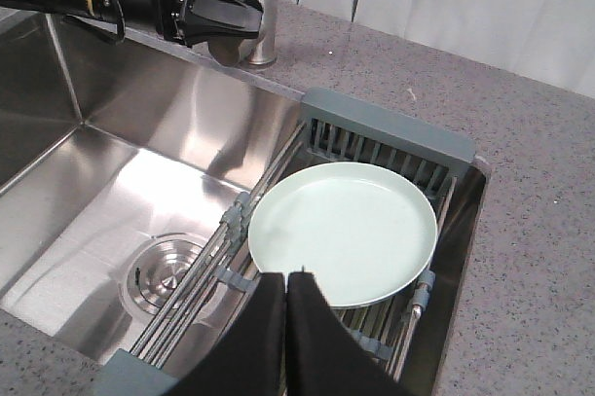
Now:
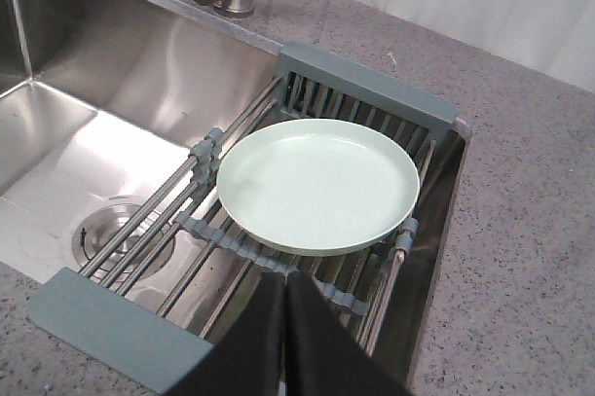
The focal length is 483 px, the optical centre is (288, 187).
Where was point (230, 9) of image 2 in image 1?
[253, 61]
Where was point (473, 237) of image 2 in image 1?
[488, 289]
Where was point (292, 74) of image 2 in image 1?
[315, 120]
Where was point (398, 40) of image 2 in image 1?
[419, 71]
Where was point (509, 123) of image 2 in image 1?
[531, 155]
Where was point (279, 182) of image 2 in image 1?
[307, 229]
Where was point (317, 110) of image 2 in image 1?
[342, 147]
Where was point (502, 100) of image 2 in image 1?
[524, 130]
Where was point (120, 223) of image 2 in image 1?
[168, 260]
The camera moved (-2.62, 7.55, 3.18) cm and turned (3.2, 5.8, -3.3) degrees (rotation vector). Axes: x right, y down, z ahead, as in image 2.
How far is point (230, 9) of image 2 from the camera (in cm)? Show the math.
In image 1: (253, 61)
Lens distortion: small
With the camera's turn undone = (253, 61) rotated by (-3.2, -5.8, 3.3) degrees = (211, 85)
Parallax in y = 85 − 9 = 76 px
Pixels from centre = 85 − 187 = -102 px
Depth = (focal length × move down − pixels from centre × move ahead) / parallax = (483 × 7.55 − (-102) × 3.18) / 76 = (3646.65 − (-324.36)) / 76 = 3971.01 / 76 = 52.3 cm
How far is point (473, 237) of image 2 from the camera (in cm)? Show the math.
In image 1: (488, 289)
Lens distortion: small
With the camera's turn undone = (488, 289) rotated by (-3.2, -5.8, 3.3) degrees = (428, 323)
Parallax in y = 323 − 237 = 86 px
Pixels from centre = 323 − 187 = 136 px
Depth = (focal length × move down − pixels from centre × move ahead) / parallax = (483 × 7.55 − 136 × 3.18) / 86 = (3646.65 − 432.48) / 86 = 3214.17 / 86 = 37.4 cm
